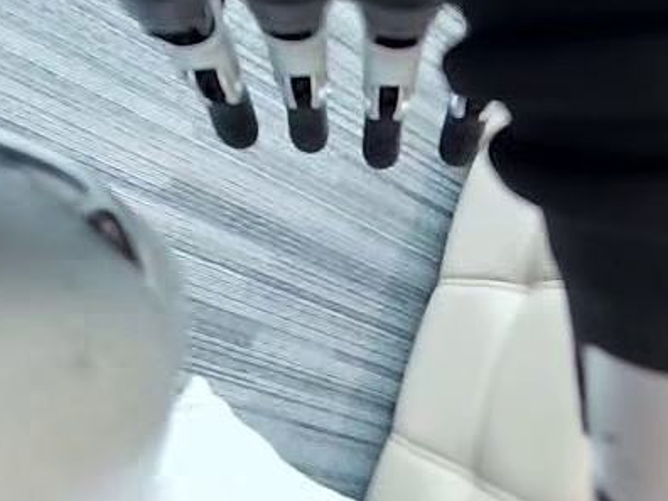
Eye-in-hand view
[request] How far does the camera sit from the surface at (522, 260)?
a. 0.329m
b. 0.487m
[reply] b
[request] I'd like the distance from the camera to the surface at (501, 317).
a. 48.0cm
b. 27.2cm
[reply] a
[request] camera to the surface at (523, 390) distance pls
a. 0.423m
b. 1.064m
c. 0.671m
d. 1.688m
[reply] a
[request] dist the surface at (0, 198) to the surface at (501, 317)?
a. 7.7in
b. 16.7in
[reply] b
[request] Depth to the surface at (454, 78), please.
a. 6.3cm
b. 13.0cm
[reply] a
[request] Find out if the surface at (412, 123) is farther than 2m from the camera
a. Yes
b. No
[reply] b
